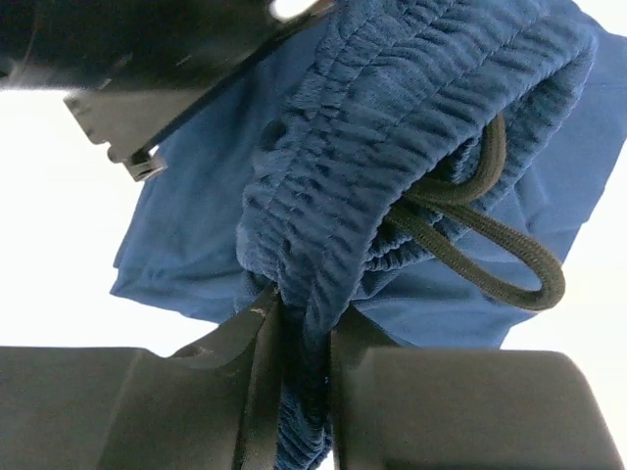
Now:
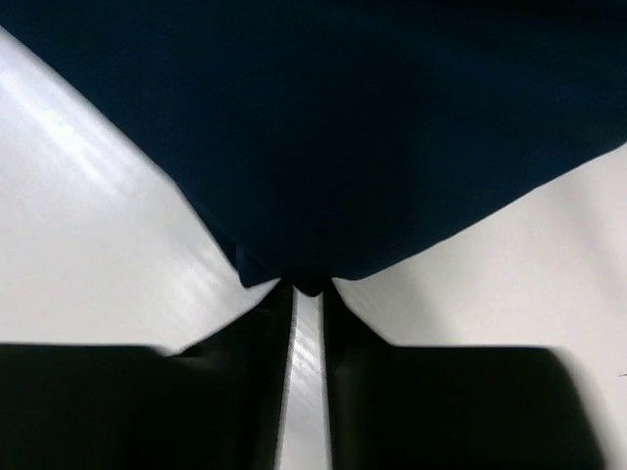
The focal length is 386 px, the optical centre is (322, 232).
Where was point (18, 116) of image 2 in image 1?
[170, 339]
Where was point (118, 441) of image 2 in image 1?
on the gripper
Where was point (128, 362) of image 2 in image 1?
on the gripper
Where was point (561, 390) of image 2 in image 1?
on the gripper
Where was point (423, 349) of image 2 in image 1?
on the gripper
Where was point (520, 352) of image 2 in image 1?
on the gripper
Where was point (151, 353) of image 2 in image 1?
on the gripper
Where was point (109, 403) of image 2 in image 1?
on the gripper
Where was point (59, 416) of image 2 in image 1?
on the gripper
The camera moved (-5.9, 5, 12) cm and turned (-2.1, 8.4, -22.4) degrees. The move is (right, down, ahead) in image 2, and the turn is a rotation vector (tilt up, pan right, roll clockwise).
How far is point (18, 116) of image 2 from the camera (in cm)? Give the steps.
Same point in image 1: (170, 339)
Lens distortion: small
Corrected for the turn = (170, 339) rotated by (2.1, -8.4, 22.4) degrees = (73, 250)
Disparity in y = 250 - 116 = 134 px
Pixels from centre = 250 - 232 = 18 px
Depth = (focal length * move down - pixels from centre * move ahead) / disparity = (386 * 5 - 18 * 12) / 134 = (1930 - 216) / 134 = 1714 / 134 = 12.8 cm
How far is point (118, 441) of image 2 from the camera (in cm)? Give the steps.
Same point in image 1: it moves with the camera, so can't triangulate
Depth by eye: about 3.2 cm
